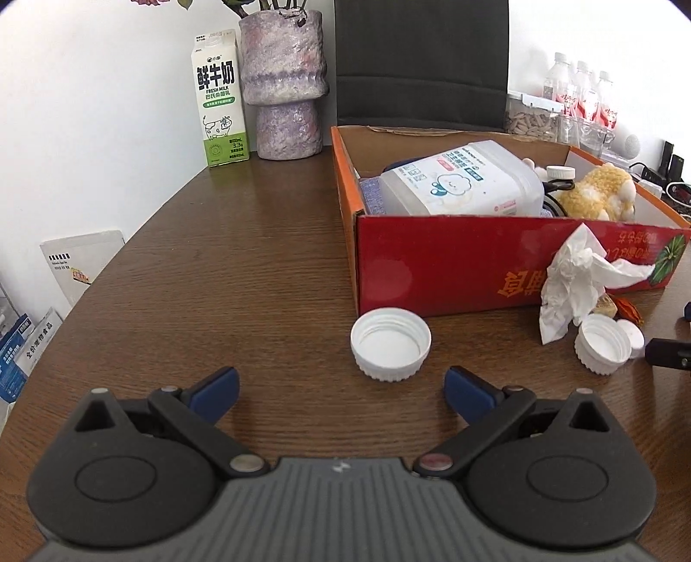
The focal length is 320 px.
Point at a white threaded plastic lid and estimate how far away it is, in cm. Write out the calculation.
Location: (389, 340)
Endpoints: (350, 344), (430, 344)
Size in pixels = 430 - 350 = 80 px
True size ≈ 4.0 cm
Depth = focal length × true size / size in pixels = 320 × 4.0 / 80 = 16.0 cm
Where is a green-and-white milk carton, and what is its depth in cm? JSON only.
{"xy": [214, 55], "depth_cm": 37.0}
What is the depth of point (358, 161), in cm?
34.8
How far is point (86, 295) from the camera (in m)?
0.229
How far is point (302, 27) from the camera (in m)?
0.338
